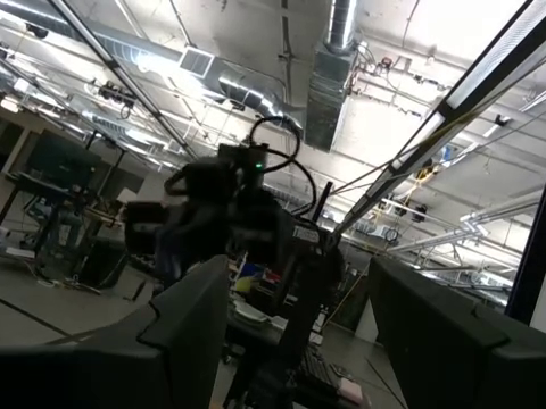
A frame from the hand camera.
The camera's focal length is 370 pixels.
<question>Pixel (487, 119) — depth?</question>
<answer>286 cm.</answer>
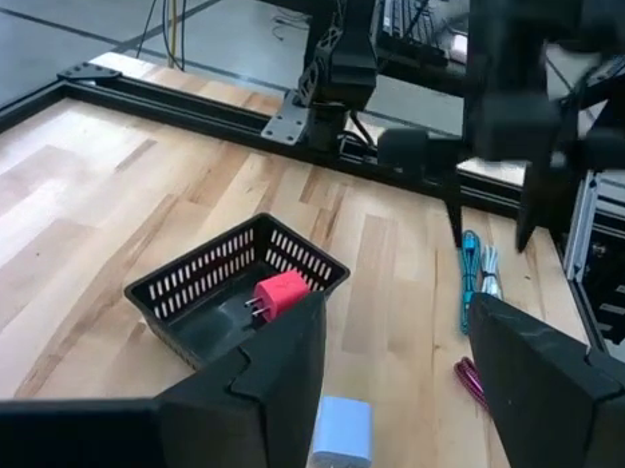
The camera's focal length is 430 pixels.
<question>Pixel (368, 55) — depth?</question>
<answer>53 cm.</answer>
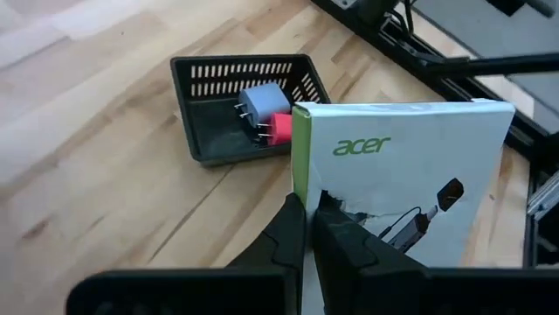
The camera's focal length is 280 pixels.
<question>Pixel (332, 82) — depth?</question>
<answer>40 cm.</answer>
